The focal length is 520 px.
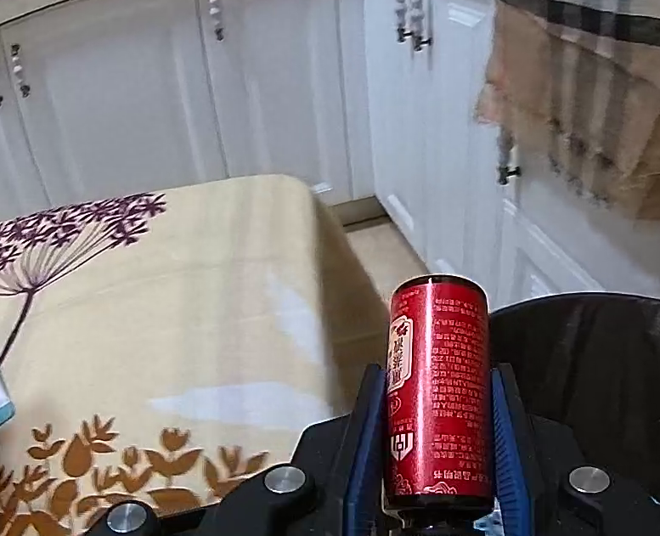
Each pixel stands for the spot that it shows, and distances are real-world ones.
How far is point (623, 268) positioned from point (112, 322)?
46.3cm

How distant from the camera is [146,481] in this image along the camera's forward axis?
17.9 cm

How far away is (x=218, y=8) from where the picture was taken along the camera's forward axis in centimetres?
96.3

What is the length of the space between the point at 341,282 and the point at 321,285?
3.73 inches

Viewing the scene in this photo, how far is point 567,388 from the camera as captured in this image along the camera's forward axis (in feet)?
1.079

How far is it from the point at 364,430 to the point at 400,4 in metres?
0.834

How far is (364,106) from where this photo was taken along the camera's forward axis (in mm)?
1183

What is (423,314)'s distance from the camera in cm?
11.3

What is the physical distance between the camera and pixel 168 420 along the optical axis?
7.93 inches

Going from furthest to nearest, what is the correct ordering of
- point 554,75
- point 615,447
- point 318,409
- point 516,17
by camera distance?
point 516,17, point 554,75, point 615,447, point 318,409

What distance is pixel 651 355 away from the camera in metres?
0.305

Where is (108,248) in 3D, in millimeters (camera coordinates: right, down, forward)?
(-140, -11, 307)

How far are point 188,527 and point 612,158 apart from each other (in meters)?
0.389

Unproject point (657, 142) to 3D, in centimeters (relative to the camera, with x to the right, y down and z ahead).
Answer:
(21.6, -8.5, 29.5)

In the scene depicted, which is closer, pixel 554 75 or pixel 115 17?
pixel 554 75

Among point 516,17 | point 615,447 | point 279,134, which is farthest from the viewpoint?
point 279,134

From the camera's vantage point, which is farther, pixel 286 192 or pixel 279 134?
pixel 279 134

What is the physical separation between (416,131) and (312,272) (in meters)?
0.730

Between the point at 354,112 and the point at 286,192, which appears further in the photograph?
the point at 354,112

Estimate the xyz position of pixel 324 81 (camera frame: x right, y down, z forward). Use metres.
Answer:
(-0.024, -0.411, 1.120)

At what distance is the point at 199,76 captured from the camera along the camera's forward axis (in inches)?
40.89

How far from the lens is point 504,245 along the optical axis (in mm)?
717

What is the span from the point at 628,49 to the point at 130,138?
1.016 meters
